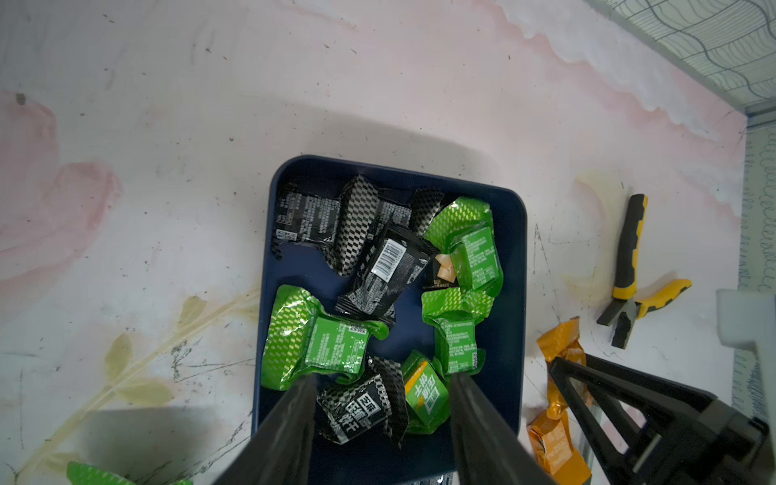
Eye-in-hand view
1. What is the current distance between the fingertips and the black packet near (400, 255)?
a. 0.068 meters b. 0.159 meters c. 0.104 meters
c
